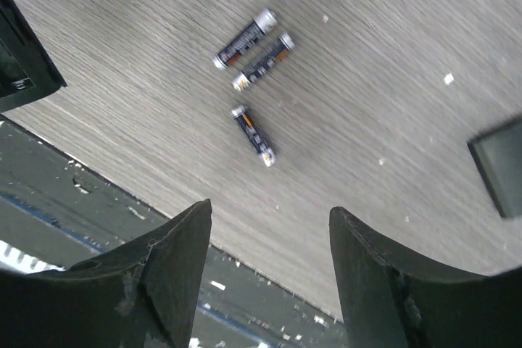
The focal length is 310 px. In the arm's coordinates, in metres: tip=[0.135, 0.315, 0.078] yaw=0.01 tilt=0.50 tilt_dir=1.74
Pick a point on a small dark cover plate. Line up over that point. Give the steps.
Small dark cover plate: pixel (509, 150)
Spot straight below the gripper: (279, 162)
Error right in the picture ≈ 0.144 m
Error up in the picture ≈ 0.014 m
Picture right, in the arm's axes = (cos(yaw), sin(yaw)) = (cos(0.01), sin(0.01)) = (1.000, 0.010)
Picture up, in the arm's axes = (-sin(yaw), cos(yaw)) = (-0.010, 1.000)
Move = error right × picture right + error up × picture up = 0.144 × (1.000, 0.010) + 0.014 × (-0.010, 1.000) = (0.144, 0.015) m
New position = tip + move = (0.135, 0.315) + (0.144, 0.015) = (0.279, 0.330) m
Distance to move = √(0.144² + 0.015²) = 0.145 m
Lined up before the move (within 0.02 m)? 0.145 ≥ 0.02, so no
